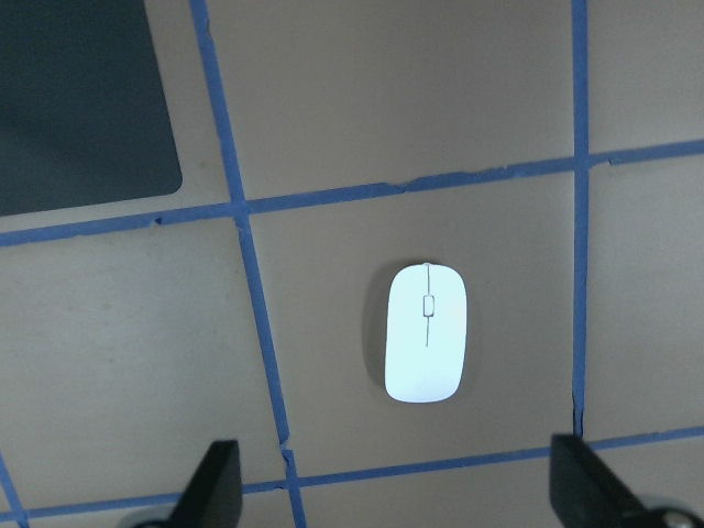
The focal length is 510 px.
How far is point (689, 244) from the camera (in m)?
0.38
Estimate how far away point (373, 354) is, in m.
0.40
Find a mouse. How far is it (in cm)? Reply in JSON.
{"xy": [426, 318], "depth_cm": 38.3}
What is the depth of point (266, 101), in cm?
33.7
